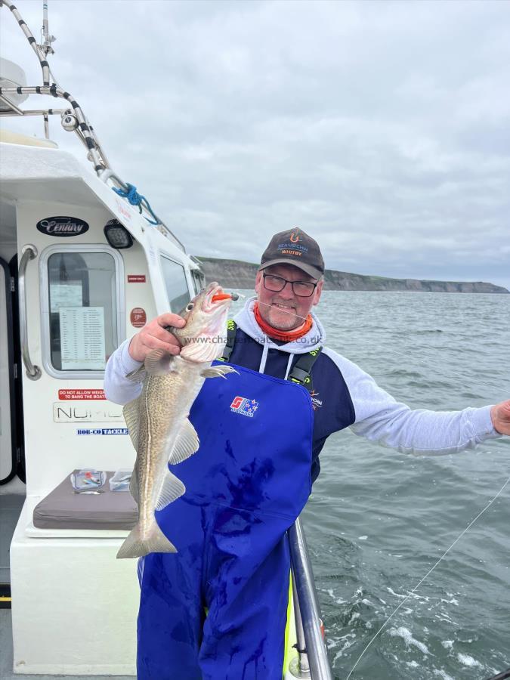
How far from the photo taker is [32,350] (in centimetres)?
406

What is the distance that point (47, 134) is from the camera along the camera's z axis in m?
4.66

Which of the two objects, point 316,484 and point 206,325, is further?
point 316,484

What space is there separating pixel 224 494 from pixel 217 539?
7.8 inches

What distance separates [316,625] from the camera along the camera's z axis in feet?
7.48

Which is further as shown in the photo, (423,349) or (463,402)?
(423,349)

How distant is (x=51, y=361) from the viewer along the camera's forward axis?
4.09 meters

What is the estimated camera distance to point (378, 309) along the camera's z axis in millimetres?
60938

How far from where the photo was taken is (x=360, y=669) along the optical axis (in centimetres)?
513

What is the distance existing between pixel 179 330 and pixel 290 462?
837mm

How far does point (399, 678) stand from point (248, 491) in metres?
4.03

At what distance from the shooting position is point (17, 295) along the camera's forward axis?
213 inches

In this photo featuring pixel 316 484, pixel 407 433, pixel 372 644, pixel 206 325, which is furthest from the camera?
pixel 316 484

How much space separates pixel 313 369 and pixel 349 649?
4.27m

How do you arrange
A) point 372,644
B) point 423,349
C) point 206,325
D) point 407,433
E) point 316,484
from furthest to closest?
point 423,349, point 316,484, point 372,644, point 407,433, point 206,325

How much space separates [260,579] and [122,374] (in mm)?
1142

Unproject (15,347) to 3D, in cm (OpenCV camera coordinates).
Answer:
(-259, 9, 546)

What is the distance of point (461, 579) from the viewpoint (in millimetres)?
6434

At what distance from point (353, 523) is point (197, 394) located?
640cm

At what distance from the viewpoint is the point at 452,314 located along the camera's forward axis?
52000 millimetres

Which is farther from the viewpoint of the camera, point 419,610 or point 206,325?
point 419,610

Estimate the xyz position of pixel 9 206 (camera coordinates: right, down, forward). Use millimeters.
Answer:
(-1931, -1049, 3963)

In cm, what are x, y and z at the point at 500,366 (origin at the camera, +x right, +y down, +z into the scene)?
(945, 103, 1939)
